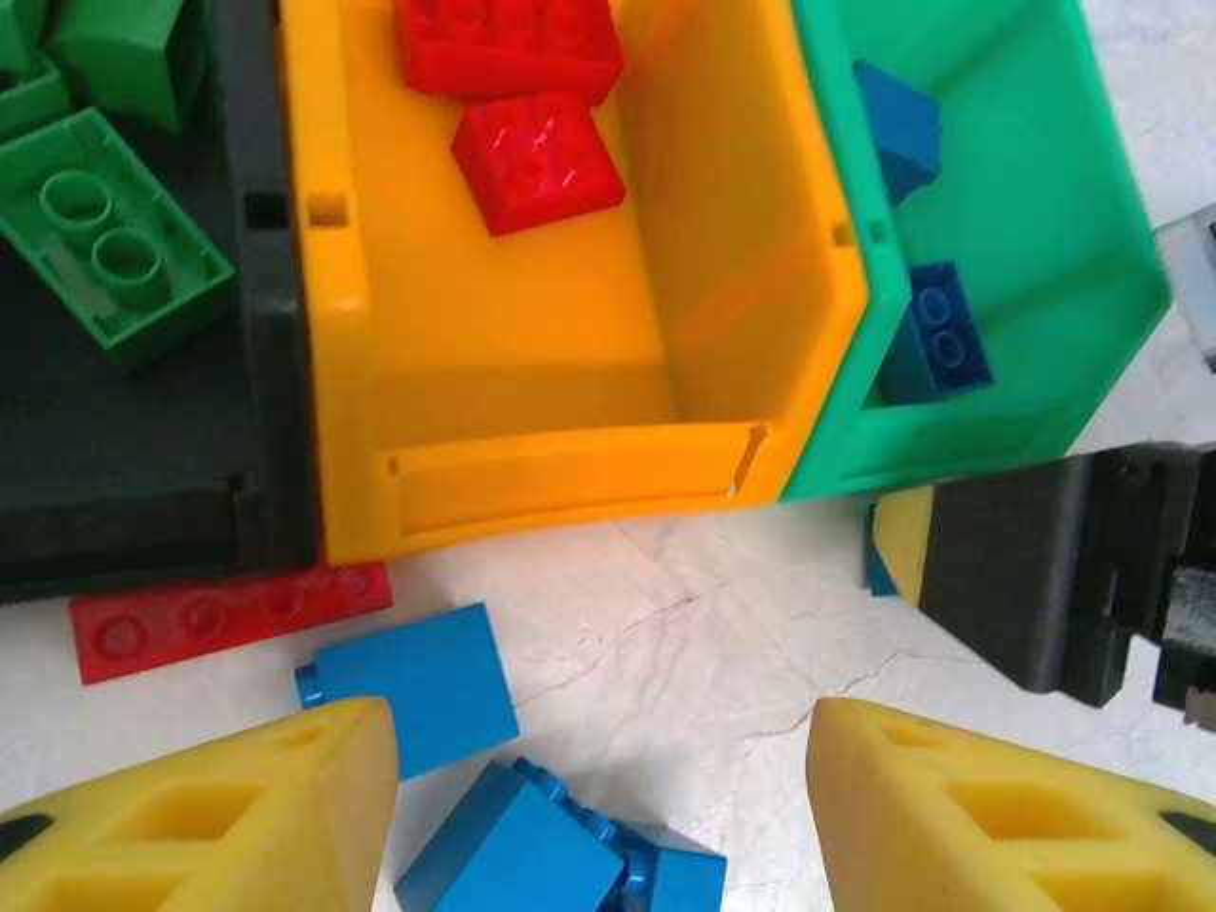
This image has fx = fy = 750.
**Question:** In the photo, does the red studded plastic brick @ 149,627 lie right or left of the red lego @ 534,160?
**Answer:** left

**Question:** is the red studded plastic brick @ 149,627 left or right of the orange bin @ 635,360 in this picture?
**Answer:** left

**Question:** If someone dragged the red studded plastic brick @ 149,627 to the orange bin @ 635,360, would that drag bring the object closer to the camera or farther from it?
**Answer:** farther

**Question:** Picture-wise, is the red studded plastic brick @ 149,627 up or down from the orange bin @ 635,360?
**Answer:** down

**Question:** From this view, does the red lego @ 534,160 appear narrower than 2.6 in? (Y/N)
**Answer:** Y

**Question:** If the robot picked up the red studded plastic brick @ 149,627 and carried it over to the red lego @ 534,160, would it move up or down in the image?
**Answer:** up

